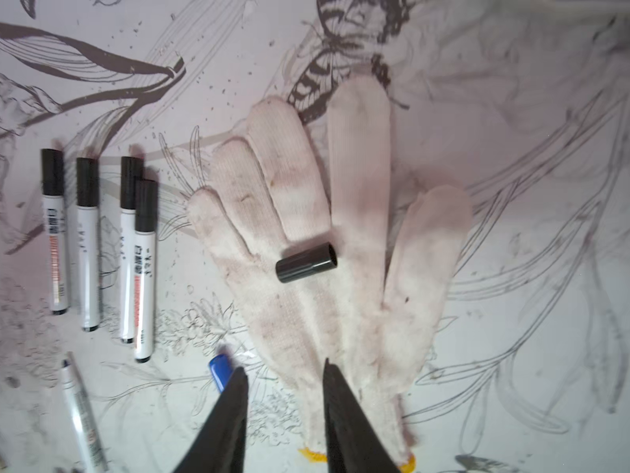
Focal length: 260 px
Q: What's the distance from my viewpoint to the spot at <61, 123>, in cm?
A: 18.8cm.
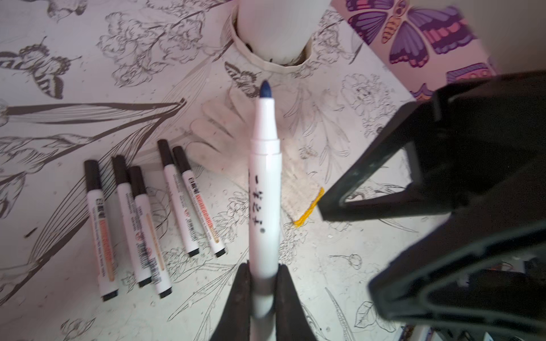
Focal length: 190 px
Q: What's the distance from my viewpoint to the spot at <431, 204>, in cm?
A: 11.7cm.
